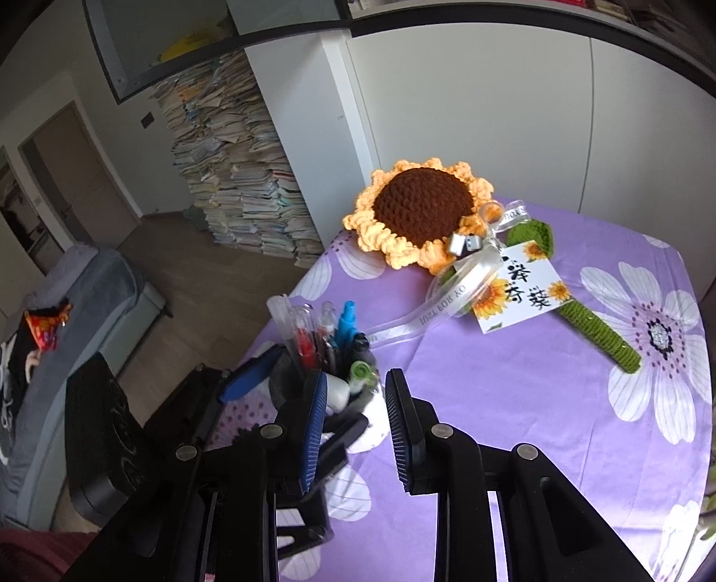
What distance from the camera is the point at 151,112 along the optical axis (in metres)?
1.378

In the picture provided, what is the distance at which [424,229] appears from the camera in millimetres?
326

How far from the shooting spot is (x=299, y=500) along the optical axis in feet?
0.363

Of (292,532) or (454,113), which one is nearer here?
(292,532)

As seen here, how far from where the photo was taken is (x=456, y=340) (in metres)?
0.273

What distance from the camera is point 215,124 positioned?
87.8cm

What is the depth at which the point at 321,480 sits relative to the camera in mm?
121

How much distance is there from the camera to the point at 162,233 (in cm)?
218.1

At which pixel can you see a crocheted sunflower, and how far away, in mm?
[424, 209], 323 mm

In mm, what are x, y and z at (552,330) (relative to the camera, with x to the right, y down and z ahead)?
(204, 39, 248)

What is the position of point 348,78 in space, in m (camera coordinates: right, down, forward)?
(-0.021, -0.500, 0.538)

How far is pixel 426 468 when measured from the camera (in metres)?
0.066

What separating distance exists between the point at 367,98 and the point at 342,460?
0.707m

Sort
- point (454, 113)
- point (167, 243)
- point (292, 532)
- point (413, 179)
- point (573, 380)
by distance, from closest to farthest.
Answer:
point (292, 532) < point (573, 380) < point (413, 179) < point (454, 113) < point (167, 243)

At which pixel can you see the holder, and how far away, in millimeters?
(284, 383), 180 millimeters

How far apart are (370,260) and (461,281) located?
0.155 m

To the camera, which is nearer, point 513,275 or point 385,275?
point 513,275

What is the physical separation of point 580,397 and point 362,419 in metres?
0.213

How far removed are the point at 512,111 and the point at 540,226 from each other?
1.052ft
